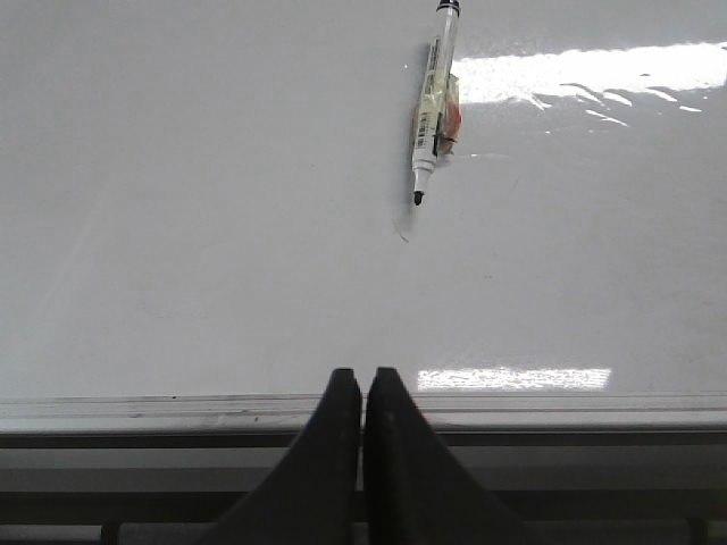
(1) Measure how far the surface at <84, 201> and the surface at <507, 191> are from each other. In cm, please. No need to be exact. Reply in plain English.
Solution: The surface at <84, 201> and the surface at <507, 191> sit about 26 centimeters from each other.
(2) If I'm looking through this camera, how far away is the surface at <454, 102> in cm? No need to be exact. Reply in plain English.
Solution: The surface at <454, 102> sits 36 centimeters from the camera.
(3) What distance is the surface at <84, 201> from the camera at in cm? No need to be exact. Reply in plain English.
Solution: The surface at <84, 201> is at a depth of 35 centimeters.
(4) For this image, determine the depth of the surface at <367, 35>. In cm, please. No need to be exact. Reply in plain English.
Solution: The range from the camera to the surface at <367, 35> is 39 centimeters.
